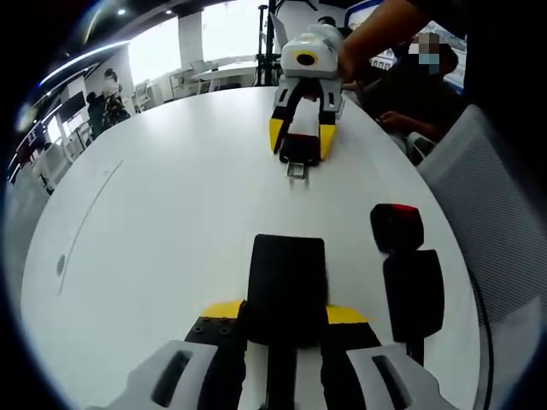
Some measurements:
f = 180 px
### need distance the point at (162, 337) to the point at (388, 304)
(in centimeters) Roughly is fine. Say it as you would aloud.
nineteen centimetres

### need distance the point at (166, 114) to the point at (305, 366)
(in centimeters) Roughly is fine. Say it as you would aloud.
sixty-seven centimetres

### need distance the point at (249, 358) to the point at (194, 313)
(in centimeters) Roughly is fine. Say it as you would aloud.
six centimetres

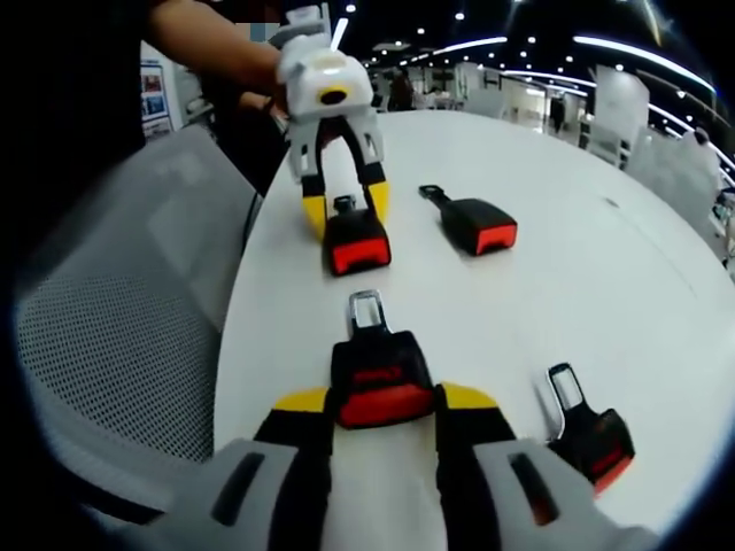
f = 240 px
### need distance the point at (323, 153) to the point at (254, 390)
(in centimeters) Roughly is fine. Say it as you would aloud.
fifty-nine centimetres

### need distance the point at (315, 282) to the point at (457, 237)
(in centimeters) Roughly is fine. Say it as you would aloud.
fourteen centimetres

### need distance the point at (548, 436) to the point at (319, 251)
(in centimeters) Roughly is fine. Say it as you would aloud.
twenty-four centimetres

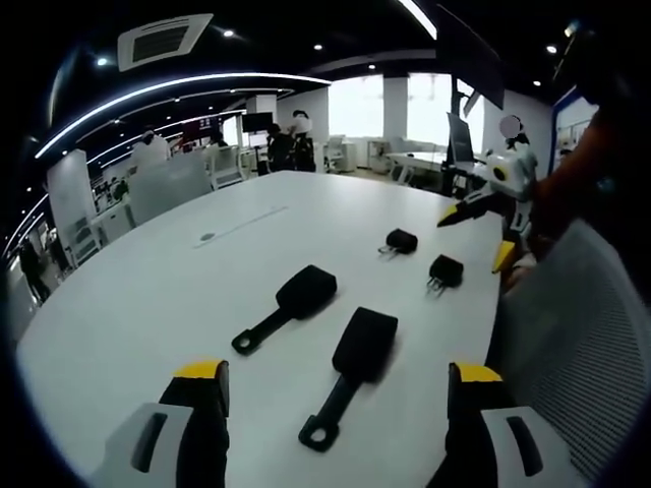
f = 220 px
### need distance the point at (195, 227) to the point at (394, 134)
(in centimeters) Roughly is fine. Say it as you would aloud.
four hundred twenty-six centimetres

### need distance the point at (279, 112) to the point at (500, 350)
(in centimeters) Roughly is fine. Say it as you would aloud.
seven hundred twenty centimetres

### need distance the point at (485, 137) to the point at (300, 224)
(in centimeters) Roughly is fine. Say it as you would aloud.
three hundred seventy-six centimetres

